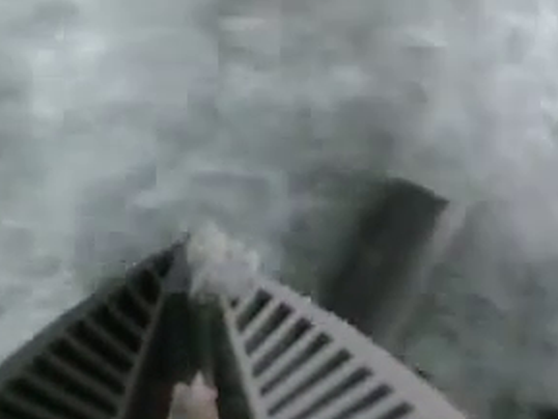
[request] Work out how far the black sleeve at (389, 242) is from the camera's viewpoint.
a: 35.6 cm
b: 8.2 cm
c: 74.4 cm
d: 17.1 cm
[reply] d: 17.1 cm
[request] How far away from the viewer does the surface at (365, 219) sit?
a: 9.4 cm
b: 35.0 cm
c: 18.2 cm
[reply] c: 18.2 cm
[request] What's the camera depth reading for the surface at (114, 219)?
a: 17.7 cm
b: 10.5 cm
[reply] a: 17.7 cm
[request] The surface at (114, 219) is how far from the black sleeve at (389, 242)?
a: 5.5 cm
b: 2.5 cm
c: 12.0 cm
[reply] a: 5.5 cm
